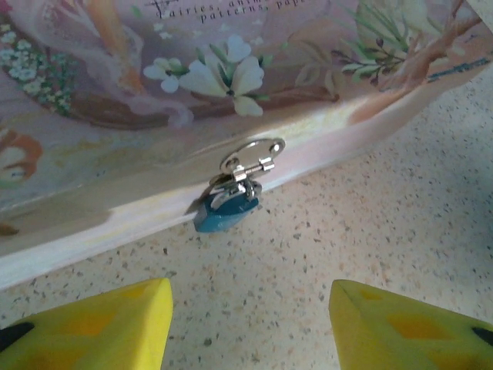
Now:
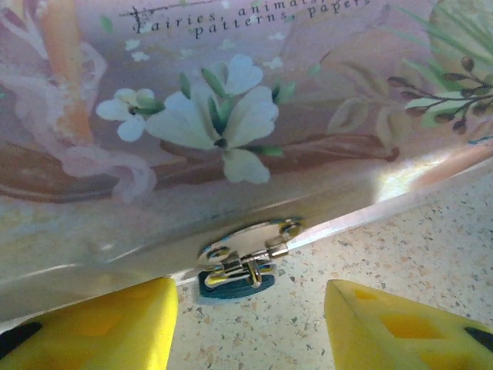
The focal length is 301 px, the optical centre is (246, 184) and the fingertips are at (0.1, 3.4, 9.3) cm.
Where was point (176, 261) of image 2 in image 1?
[207, 168]
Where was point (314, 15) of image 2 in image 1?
[281, 7]
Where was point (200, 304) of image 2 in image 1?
[198, 235]
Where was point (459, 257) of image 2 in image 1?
[388, 188]
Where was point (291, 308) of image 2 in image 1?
[269, 232]
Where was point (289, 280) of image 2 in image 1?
[266, 212]
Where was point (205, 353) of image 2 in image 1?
[206, 269]
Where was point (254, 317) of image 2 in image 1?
[241, 241]
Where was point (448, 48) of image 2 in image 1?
[368, 31]
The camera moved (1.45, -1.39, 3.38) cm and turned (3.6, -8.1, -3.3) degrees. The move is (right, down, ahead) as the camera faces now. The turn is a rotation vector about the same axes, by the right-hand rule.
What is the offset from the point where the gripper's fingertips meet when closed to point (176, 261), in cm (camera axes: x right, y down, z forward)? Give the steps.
In image 1: (207, 168)
Lens distortion: small
Without the rotation = (207, 168) rotated by (-3.6, 8.1, 3.3) degrees = (250, 186)
Shift in y = 186 - 261 = -75 px
Pixels from centre = 186 - 184 = 2 px
Depth = (focal length * move down - pixels from centre * move ahead) / shift = (301 * (-1.39) - 2 * 3.38) / (-75) = (-418.39 - 6.76) / (-75) = -425.15 / (-75) = 5.7 cm
Right of the camera = (x - centre x) * depth / focal length = (176 - 246) * 5.7 / 301 = -1.3 cm
Down from the camera = (y - centre y) * depth / focal length = (261 - 184) * 5.7 / 301 = 1.5 cm
Offset = (right, down, depth) - fingertips = (-1.3, 1.5, 5.7) - (0.1, 3.4, 9.3) = (-1.4, -1.9, -3.6) cm
Would the fingertips close on that exact spot? no
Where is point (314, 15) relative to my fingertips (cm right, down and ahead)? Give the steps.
In image 1: (281, 7)
Lens distortion: small
Without the rotation = (281, 7) rotated by (-3.6, 8.1, 3.3) degrees = (333, 30)
Shift in x = 333 - 314 = 19 px
Pixels from centre = 333 - 246 = 87 px
Depth = (focal length * move right - pixels from centre * move ahead) / shift = (301 * 1.45 - 87 * 3.38) / 19 = (436.45 - 294.06) / 19 = 142.39 / 19 = 7.5 cm
Right of the camera = (x - centre x) * depth / focal length = (314 - 246) * 7.5 / 301 = 1.7 cm
Down from the camera = (y - centre y) * depth / focal length = (15 - 184) * 7.5 / 301 = -4.2 cm
Offset = (right, down, depth) - fingertips = (1.7, -4.2, 7.5) - (0.1, 3.4, 9.3) = (1.6, -7.6, -1.8) cm
Would the fingertips close on that exact spot? no
